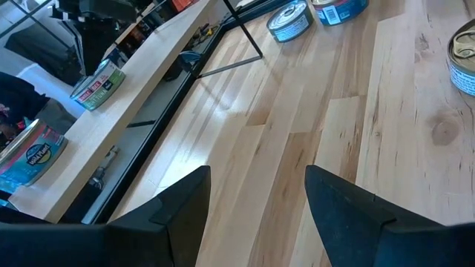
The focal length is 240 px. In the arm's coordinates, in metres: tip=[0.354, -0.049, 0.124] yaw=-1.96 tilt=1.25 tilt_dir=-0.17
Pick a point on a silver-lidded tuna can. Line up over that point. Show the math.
Silver-lidded tuna can: at (28, 156)
Spot straight below the gripper: below the image
Gap right in the image ≈ -0.297 m
Gap up in the image ≈ 0.133 m
Image right, in the arm's axes = (cos(yaw), sin(yaw)) = (cos(-1.96), sin(-1.96)) = (-0.379, -0.925)
Image up, in the arm's axes = (-sin(yaw), cos(yaw)) = (0.925, -0.379)
Move = gap right × image right + gap up × image up = -0.297 × (-0.379, -0.925) + 0.133 × (0.925, -0.379) = (0.236, 0.224) m
New position = tip + move = (0.354, -0.049) + (0.236, 0.224) = (0.590, 0.175) m
Distance to move = √(0.236² + 0.224²) = 0.325 m
Lined up already (within 0.02 m)? 0.325 ≥ 0.02, so no
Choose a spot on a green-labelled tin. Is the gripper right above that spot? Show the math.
Green-labelled tin: at (98, 86)
Spot straight below the gripper: below the image
Gap right in the image ≈ -0.235 m
Gap up in the image ≈ 0.243 m
Image right, in the arm's axes = (cos(yaw), sin(yaw)) = (cos(-1.96), sin(-1.96)) = (-0.379, -0.925)
Image up, in the arm's axes = (-sin(yaw), cos(yaw)) = (0.925, -0.379)
Move = gap right × image right + gap up × image up = -0.235 × (-0.379, -0.925) + 0.243 × (0.925, -0.379) = (0.314, 0.125) m
New position = tip + move = (0.354, -0.049) + (0.314, 0.125) = (0.668, 0.076) m
Distance to move = √(0.314² + 0.125²) = 0.338 m
Lined up (within 0.02 m)? 0.338 ≥ 0.02, so no
